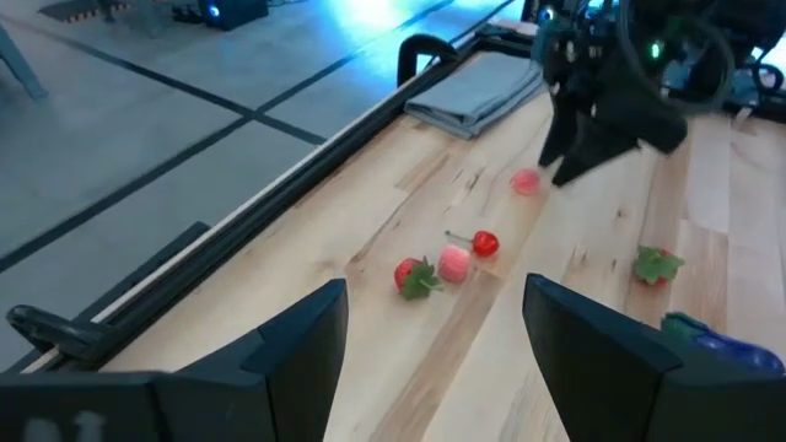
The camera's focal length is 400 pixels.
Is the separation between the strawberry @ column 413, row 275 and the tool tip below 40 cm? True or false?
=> True
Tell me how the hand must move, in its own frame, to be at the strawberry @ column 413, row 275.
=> 0.2 cm right, 9.5 cm down and 19.6 cm forward
